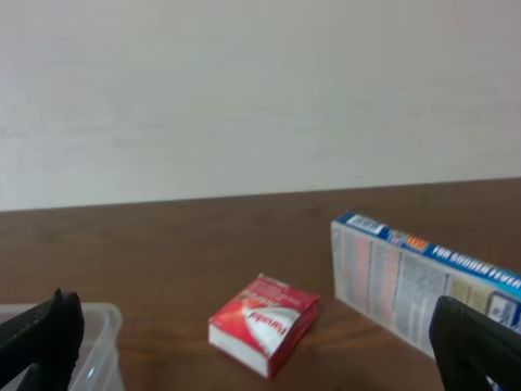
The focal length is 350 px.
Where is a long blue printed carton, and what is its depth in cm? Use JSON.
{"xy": [397, 270], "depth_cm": 29.7}
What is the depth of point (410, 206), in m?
0.56
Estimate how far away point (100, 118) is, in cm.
58.0
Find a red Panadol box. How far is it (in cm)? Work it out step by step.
Position in the image: (261, 324)
Endpoints: (234, 358), (287, 285)
Apparent size = √((287 - 234)² + (358 - 285)²) = 90 px
Real size ≈ 8.3 cm
Depth = focal length · real size / apparent size = 350 · 8.3 / 90 = 32.3 cm
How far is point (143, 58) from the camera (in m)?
0.54
